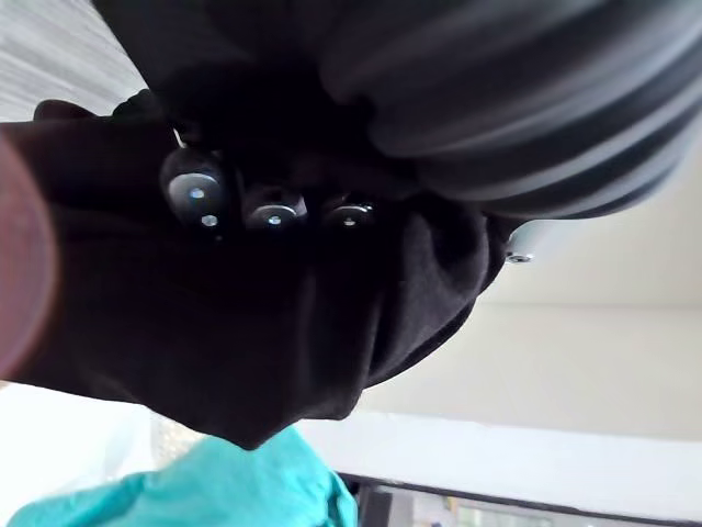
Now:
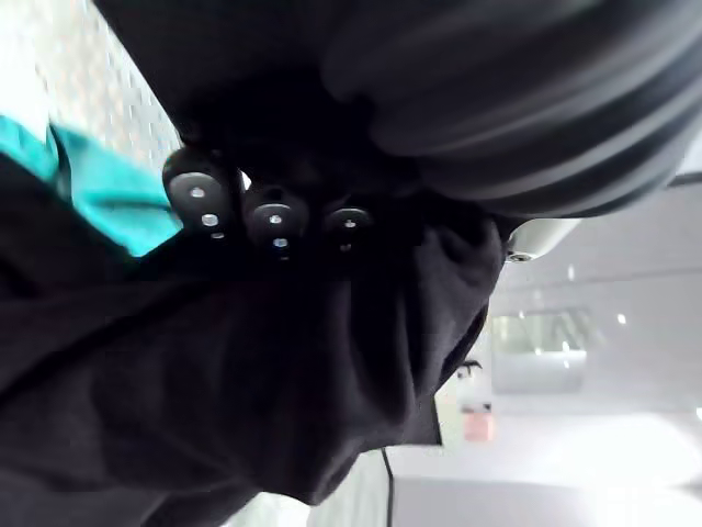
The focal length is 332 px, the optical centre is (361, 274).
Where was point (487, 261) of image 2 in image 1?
on the gripper
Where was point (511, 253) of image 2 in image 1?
on the gripper
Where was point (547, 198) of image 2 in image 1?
on the gripper
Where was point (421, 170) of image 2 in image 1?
on the gripper
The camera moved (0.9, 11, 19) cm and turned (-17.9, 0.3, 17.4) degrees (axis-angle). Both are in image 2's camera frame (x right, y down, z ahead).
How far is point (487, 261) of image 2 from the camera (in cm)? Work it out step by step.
Match in image 1: it moves with the camera, so can't triangulate
Depth by eye ~ 8.8 cm
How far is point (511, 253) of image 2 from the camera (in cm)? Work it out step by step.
Match in image 1: it moves with the camera, so can't triangulate
Depth by eye ~ 11.1 cm
